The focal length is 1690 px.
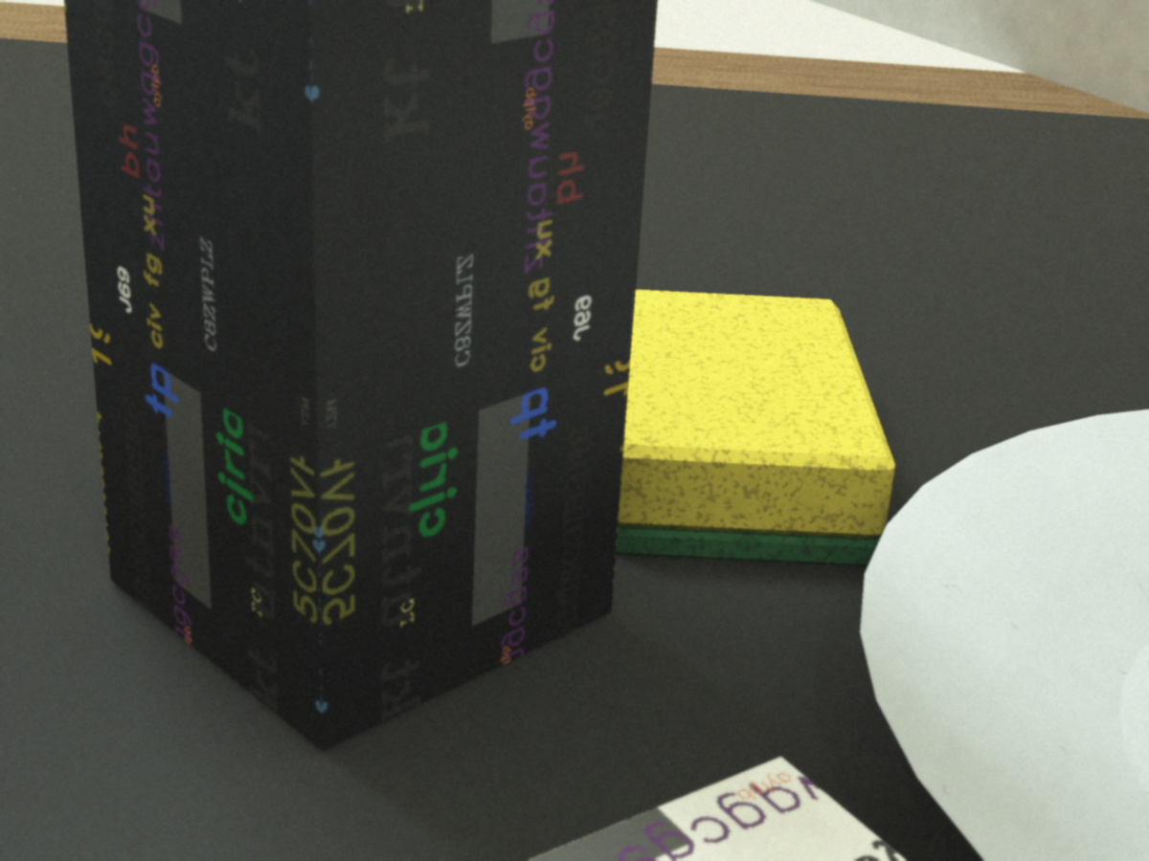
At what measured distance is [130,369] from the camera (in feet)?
0.95

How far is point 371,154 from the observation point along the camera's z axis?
0.24 metres

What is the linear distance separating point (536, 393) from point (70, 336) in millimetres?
184

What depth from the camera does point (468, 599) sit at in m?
0.29

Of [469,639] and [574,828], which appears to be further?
[469,639]

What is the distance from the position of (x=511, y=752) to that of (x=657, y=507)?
71 millimetres

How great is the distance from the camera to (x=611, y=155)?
275mm

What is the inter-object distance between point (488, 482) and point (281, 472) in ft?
0.12

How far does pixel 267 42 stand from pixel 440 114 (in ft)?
0.09

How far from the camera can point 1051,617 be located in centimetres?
31.1

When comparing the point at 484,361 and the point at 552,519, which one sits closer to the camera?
the point at 484,361

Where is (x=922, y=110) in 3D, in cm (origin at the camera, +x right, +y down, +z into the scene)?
(13.5, -12.4, 65.3)

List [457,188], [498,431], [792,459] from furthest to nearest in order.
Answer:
1. [792,459]
2. [498,431]
3. [457,188]

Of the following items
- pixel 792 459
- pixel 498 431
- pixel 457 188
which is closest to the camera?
pixel 457 188

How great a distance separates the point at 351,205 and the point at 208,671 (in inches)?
3.93

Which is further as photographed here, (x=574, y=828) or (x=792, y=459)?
(x=792, y=459)

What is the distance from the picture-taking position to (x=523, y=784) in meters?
0.28

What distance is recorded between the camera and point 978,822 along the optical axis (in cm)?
23.9

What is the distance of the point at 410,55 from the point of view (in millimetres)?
238

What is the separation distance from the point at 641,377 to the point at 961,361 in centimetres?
11.7

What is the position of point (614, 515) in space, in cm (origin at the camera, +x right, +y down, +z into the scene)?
(0.7, 1.6, 31.0)

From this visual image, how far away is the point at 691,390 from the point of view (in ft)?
1.17

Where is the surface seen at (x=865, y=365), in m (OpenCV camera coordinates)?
(0.075, -0.017, 0.433)
